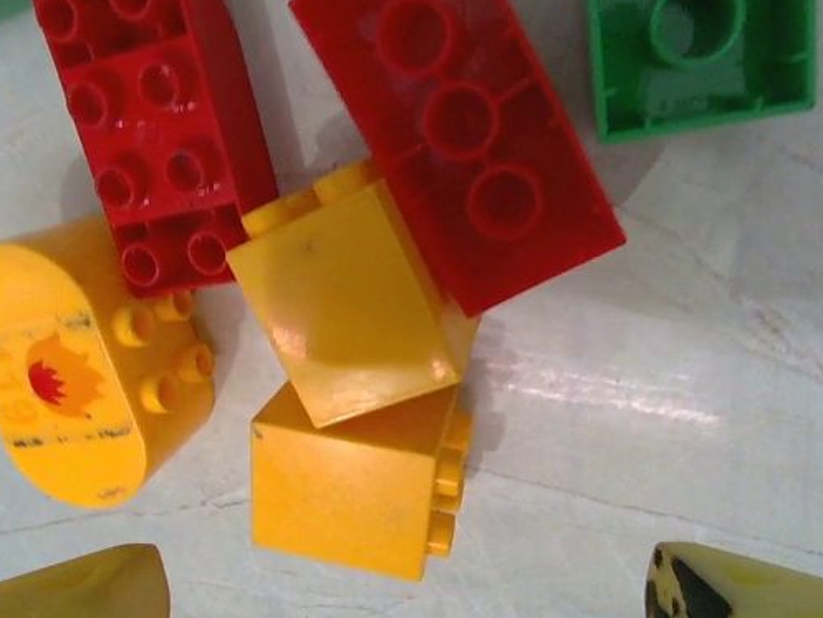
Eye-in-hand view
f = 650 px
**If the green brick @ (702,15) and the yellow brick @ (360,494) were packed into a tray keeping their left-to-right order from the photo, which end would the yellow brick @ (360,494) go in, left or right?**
left

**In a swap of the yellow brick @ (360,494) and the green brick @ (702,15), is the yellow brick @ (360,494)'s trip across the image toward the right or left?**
right

